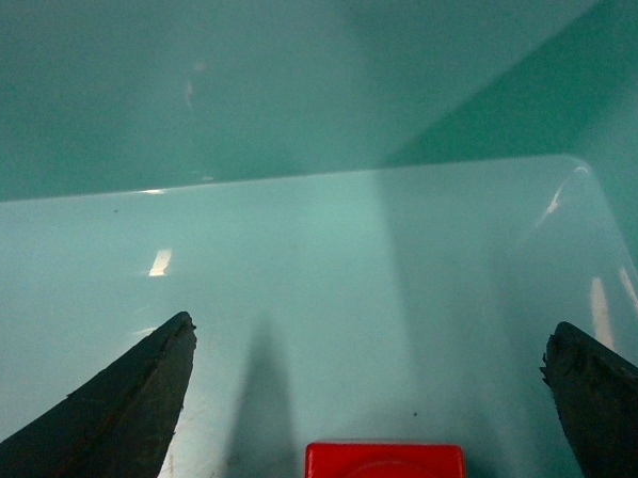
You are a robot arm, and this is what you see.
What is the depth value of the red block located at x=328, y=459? 7.9 cm
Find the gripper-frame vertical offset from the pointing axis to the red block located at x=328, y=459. Down: 0.5 cm
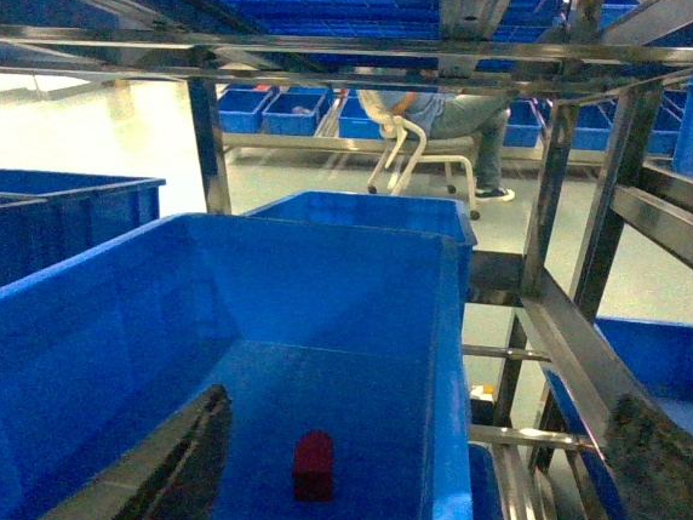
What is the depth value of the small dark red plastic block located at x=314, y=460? 37.7 cm
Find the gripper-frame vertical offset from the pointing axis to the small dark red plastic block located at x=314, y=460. Down: 22.9 cm
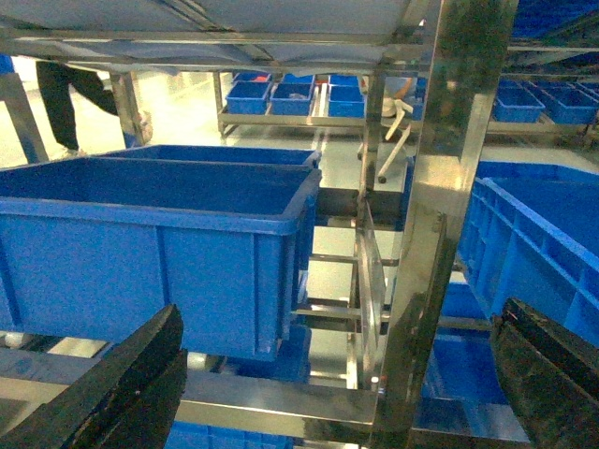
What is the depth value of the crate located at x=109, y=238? 39.6 cm
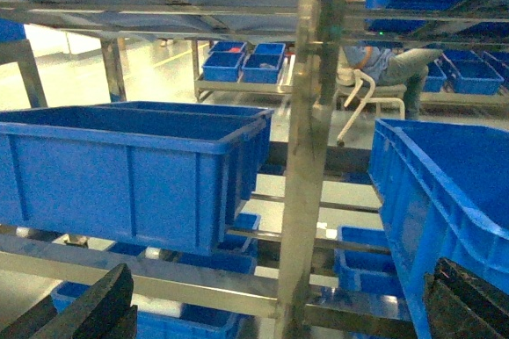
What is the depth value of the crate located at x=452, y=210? 33.1 cm
